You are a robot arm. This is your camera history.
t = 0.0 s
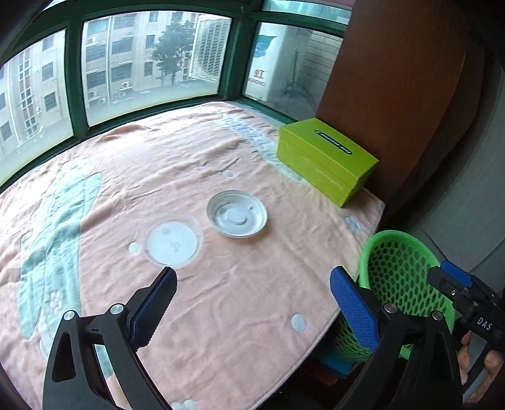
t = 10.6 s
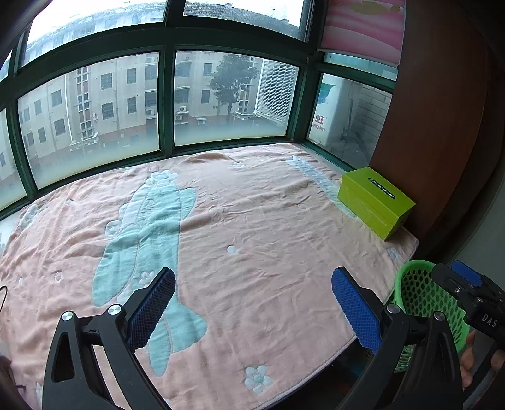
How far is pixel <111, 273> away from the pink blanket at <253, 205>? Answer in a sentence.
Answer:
It comes to 354 mm.
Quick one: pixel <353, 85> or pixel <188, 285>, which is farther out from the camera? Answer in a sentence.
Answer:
Pixel <353, 85> is further away.
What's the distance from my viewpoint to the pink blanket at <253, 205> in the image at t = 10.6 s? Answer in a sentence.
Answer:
Its depth is about 477 mm.
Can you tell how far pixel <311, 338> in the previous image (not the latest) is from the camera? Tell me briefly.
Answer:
Depth: 205 mm.
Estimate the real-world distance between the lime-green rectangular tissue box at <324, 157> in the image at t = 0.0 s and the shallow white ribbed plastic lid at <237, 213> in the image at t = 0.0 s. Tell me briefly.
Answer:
approx 205 mm
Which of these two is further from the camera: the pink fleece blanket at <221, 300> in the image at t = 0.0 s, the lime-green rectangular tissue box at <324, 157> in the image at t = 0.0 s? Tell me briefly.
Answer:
The lime-green rectangular tissue box, I'd say.
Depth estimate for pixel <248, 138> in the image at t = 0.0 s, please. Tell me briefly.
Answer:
Roughly 513 mm.
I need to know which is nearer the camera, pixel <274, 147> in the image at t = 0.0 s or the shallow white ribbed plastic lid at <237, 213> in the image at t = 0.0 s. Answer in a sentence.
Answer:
Pretty sure it's the shallow white ribbed plastic lid at <237, 213> in the image at t = 0.0 s.
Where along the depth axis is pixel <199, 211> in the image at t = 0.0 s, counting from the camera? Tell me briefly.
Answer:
311 mm from the camera.
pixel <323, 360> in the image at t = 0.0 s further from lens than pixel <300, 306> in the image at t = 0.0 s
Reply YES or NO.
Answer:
YES
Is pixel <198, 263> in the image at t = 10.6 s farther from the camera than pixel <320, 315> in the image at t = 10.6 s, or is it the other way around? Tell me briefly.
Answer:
Pixel <198, 263> in the image at t = 10.6 s.
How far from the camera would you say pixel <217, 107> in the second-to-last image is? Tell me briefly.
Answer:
Roughly 641 mm from the viewpoint.
